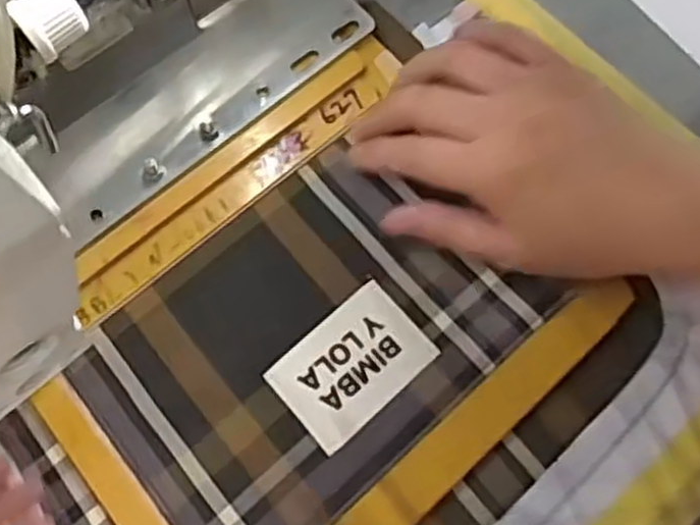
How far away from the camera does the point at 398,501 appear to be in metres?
0.320

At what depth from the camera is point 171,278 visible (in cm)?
34.4

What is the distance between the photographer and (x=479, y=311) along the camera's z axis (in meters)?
0.340

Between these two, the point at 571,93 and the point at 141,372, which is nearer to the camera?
the point at 571,93

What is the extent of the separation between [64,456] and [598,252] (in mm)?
222

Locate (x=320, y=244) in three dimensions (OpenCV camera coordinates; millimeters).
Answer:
(-13, -9, 350)

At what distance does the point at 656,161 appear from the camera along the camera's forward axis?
0.989 ft

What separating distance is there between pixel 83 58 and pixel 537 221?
0.205 meters

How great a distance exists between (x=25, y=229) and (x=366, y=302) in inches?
7.83

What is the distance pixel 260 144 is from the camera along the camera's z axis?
0.356 metres

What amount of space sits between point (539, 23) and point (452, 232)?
0.126m

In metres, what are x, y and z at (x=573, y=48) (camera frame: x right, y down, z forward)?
(0.107, -0.103, 0.377)

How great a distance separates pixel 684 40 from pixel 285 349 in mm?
327

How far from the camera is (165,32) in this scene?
0.352 metres

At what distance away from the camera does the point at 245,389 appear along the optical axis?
33.1cm

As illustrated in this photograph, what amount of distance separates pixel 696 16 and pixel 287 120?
0.274 meters

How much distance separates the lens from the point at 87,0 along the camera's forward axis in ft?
1.100

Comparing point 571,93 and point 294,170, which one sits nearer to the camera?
point 571,93

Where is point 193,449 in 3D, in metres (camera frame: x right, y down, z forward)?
(-0.062, 0.071, 0.325)

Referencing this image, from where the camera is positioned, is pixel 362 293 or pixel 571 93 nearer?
pixel 571 93

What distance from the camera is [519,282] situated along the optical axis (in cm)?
34.2
